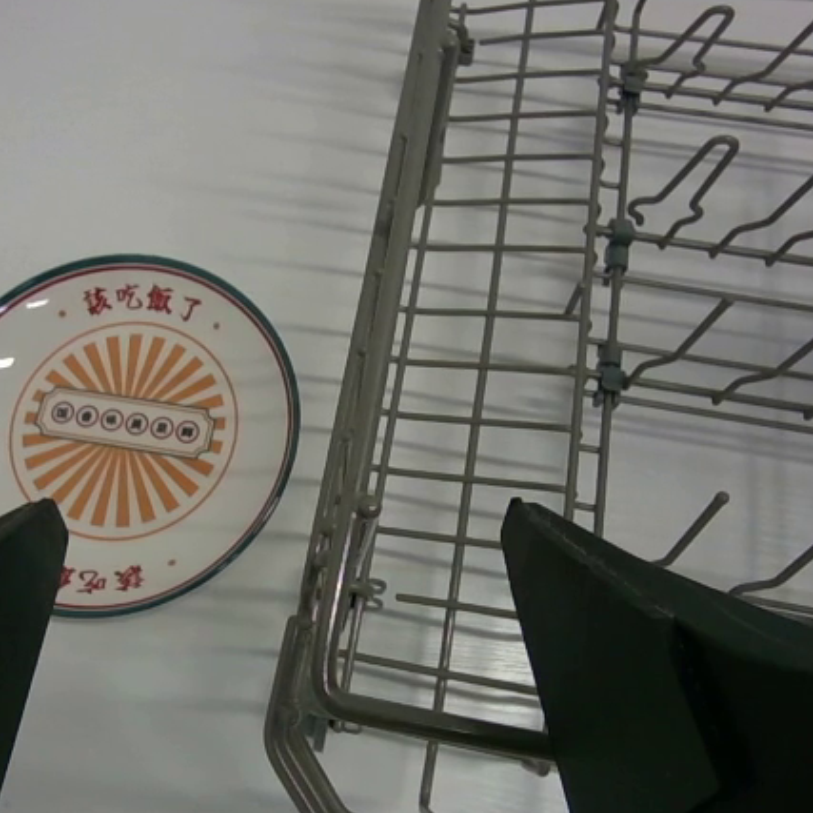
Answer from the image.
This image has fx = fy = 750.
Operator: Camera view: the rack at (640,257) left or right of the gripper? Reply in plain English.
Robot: The lateral correction needed for the rack at (640,257) is to the right.
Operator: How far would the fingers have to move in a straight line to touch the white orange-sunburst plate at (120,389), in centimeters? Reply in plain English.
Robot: The gap between the jaw tips and the white orange-sunburst plate at (120,389) is about 27.4 centimeters.
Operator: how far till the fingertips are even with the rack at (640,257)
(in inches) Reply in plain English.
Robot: The fingertips would come level with the rack at (640,257) after a forward move of 10.1 inches.
